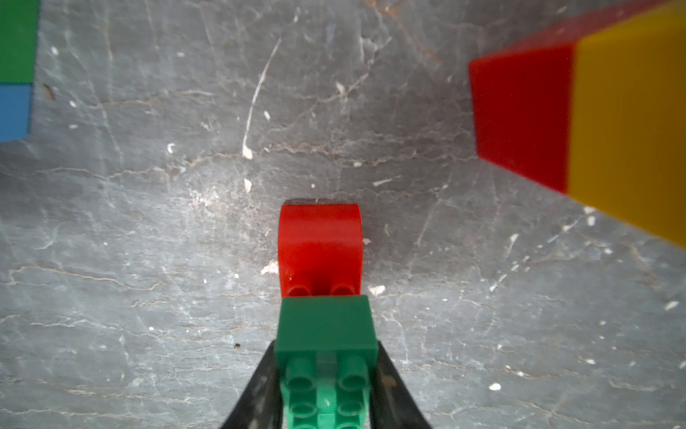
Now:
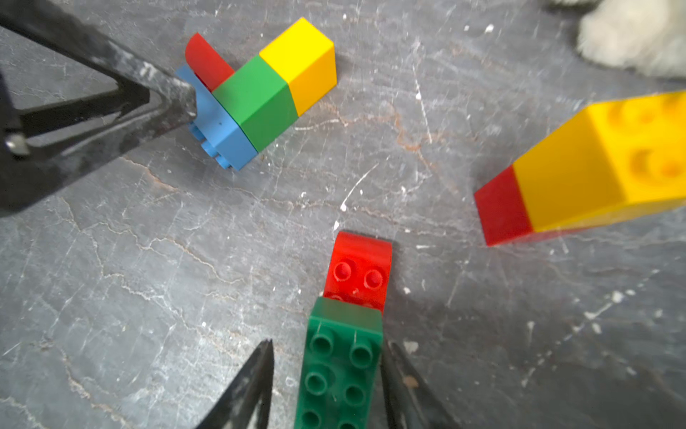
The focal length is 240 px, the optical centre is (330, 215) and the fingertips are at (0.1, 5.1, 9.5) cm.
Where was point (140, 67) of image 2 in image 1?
out of view
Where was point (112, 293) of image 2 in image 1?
[27, 331]
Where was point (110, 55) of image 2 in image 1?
out of view
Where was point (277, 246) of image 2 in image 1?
[180, 236]
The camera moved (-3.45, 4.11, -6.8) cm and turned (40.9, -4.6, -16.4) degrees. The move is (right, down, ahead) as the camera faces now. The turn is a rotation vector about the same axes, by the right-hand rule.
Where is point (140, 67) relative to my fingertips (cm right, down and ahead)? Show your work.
In image 1: out of view, so can't triangulate
Depth by eye ≈ 9.7 cm
Right of the camera ≈ -7.6 cm
Down from the camera ≈ -5.5 cm
Offset = (right, down, depth) - fingertips = (-7.6, -5.5, 9.7) - (0.1, 5.1, 9.5) = (-7.7, -10.6, 0.2) cm
Would closing now pinch that exact spot? no
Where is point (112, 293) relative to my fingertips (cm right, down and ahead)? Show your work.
In image 1: (27, 331)
Lens distortion: small
Without the rotation = (27, 331) rotated by (-40.9, 4.6, 16.4) degrees = (-167, 473)
Disparity in x = -167 - 112 = -279 px
Pixels from centre = -167 - 330 = -497 px
Depth = (focal length · move right - pixels from centre · move ahead) / disparity = (240 · (-3.45) - (-497) · (-6.8)) / (-279) = (-828 - 3379.6) / (-279) = -4207.6 / (-279) = 15.1 cm
Right of the camera ≈ -13.7 cm
Down from the camera ≈ 4.6 cm
Offset = (right, down, depth) - fingertips = (-13.7, 4.6, 15.1) - (0.1, 5.1, 9.5) = (-13.8, -0.5, 5.6) cm
Would closing now pinch that exact spot? no
